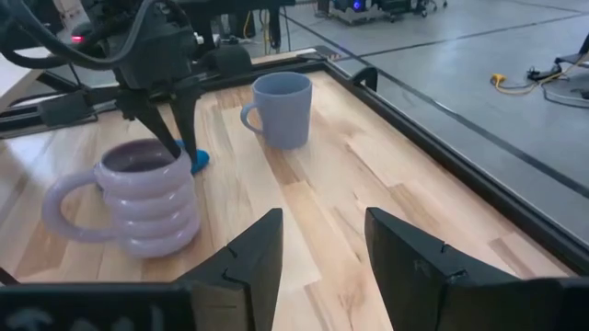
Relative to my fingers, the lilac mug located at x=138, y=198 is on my left.
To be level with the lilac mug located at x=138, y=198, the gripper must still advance 0.15 metres.
